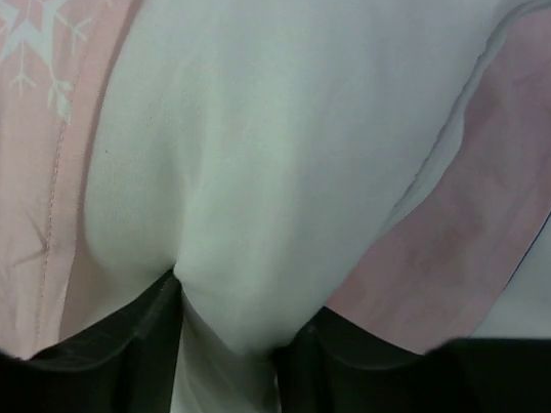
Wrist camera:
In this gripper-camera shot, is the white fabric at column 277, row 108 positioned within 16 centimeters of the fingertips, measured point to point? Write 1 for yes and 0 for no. 1
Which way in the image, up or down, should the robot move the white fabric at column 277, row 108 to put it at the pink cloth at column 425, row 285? Down.
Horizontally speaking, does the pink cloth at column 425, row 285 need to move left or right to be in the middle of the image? Left.
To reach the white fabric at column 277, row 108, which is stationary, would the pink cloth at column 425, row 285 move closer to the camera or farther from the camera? Closer.
